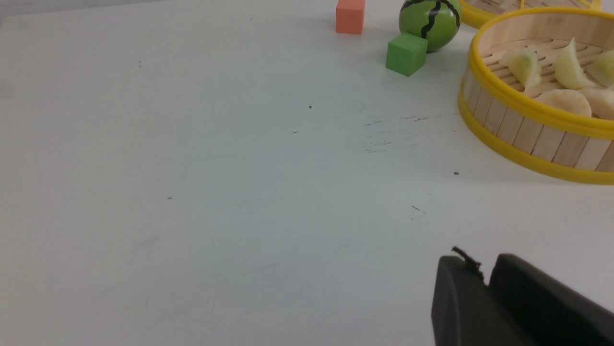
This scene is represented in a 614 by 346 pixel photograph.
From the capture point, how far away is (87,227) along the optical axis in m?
0.38

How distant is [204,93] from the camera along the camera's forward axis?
517 mm

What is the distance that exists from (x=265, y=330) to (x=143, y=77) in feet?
1.25

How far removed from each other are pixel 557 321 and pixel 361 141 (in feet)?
1.20

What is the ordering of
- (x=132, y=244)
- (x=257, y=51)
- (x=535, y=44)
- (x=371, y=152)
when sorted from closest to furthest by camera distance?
(x=132, y=244)
(x=371, y=152)
(x=535, y=44)
(x=257, y=51)

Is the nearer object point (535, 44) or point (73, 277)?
point (73, 277)

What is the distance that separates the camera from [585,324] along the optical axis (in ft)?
0.26

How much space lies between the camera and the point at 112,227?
1.234 feet

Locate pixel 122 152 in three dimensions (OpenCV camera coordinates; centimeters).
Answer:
(-19.1, -2.6, 44.5)

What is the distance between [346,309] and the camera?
314 millimetres

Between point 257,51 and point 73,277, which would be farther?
point 257,51

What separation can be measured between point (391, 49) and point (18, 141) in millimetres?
428

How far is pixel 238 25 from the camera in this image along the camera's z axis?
2.093 feet

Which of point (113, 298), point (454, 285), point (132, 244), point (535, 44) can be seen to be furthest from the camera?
point (535, 44)

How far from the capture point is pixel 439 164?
0.42m

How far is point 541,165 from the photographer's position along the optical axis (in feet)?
1.31

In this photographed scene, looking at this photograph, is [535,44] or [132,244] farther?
[535,44]

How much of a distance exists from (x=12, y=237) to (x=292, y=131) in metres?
0.27

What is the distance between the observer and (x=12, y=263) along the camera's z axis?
0.35m

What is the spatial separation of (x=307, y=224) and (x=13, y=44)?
1.785 ft

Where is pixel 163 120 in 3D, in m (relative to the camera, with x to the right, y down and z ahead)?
(-0.162, -0.064, 0.481)

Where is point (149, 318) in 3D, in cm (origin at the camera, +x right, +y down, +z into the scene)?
(-11.5, 10.1, 31.4)

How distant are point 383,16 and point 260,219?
0.41 metres
